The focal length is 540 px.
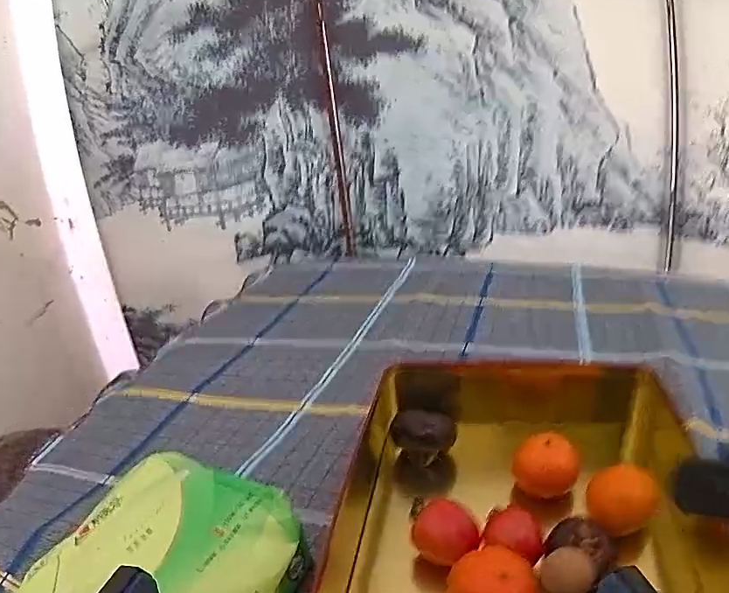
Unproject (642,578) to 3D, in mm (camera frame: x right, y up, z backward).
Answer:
(57, -54, -87)

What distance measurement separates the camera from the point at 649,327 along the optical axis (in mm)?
467

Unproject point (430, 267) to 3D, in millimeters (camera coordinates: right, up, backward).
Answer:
(82, 38, -675)

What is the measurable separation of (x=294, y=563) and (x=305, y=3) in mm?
746

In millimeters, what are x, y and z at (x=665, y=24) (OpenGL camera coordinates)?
(409, 414, -609)

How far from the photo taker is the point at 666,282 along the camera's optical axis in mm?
580

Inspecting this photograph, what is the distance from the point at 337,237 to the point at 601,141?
427 millimetres

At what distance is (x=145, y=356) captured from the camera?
41.03 inches

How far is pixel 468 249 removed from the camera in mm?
812

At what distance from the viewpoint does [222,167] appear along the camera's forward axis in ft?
2.77

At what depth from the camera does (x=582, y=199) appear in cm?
74.0

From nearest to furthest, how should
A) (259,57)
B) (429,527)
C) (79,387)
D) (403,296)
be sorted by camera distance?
1. (429,527)
2. (403,296)
3. (259,57)
4. (79,387)

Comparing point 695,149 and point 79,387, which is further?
point 79,387

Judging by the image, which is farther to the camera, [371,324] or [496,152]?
[496,152]

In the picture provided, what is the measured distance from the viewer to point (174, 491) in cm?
22.4

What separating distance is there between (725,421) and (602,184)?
0.48m

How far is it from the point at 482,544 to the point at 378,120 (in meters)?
0.66

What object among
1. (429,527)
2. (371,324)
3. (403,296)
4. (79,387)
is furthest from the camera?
(79,387)

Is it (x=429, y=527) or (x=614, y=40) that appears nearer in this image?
(x=429, y=527)

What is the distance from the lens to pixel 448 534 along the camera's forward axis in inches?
9.05

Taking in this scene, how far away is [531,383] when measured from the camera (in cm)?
33.0

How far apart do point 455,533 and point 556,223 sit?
625 mm

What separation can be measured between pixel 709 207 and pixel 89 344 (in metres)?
1.15
